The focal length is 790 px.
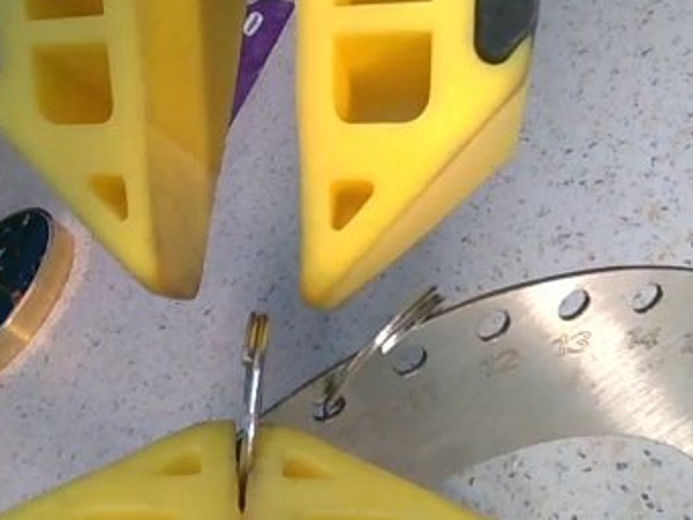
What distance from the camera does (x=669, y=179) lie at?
315 mm

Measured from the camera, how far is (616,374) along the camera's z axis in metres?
0.135

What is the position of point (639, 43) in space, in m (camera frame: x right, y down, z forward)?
(0.131, -0.098, 0.369)

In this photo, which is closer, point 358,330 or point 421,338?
point 421,338

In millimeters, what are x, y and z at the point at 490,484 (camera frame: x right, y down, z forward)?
(47, 74, 281)

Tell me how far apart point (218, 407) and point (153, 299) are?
107 millimetres

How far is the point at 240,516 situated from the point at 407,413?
62 mm

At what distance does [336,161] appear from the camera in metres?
0.088

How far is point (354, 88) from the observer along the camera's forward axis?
0.310ft

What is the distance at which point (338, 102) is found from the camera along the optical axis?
3.50 inches

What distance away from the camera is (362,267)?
0.305 feet

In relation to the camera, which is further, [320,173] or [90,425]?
[90,425]

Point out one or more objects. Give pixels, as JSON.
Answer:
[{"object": "keyring", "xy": [641, 370]}]

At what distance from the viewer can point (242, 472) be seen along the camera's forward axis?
0.080 m

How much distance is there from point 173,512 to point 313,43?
1.96 inches

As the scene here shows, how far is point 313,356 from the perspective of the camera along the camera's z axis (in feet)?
1.175

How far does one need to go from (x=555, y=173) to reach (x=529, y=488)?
0.448 ft

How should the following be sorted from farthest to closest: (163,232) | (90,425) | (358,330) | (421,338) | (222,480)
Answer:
(90,425) > (358,330) > (421,338) > (163,232) > (222,480)
